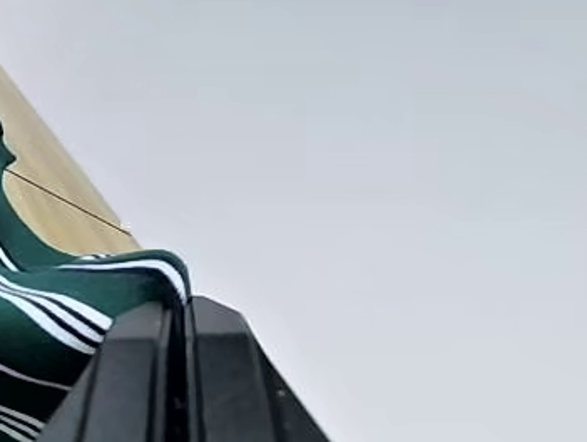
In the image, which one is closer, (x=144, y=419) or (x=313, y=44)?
(x=144, y=419)

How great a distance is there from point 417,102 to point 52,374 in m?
0.748

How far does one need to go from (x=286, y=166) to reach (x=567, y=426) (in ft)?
1.623

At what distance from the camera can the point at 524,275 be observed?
2.184ft

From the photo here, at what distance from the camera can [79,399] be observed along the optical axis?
0.062m

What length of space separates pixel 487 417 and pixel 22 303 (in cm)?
63.9

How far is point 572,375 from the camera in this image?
0.610m

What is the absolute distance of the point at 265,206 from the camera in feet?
2.747

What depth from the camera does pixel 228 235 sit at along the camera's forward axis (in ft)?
2.790

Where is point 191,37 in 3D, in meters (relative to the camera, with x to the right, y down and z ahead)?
(-0.196, -0.350, 0.977)

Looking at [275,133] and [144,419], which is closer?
[144,419]

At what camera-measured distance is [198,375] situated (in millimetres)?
68

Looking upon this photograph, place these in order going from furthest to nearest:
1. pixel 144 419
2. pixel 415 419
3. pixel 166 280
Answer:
pixel 415 419 > pixel 166 280 > pixel 144 419

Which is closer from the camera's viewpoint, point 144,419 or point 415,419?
point 144,419

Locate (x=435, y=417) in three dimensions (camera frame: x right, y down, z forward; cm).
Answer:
(17.2, 24.4, 65.8)

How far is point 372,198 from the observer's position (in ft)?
2.541

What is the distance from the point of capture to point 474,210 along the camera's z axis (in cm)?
71.5

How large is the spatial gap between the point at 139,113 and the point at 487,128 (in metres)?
0.616

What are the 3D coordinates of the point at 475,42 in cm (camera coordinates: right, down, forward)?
(24.1, -24.0, 77.0)

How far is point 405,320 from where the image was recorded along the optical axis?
2.332ft

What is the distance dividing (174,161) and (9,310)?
0.853 m

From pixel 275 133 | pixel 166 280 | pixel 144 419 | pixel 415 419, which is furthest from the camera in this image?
pixel 275 133

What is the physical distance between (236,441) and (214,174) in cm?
84.3
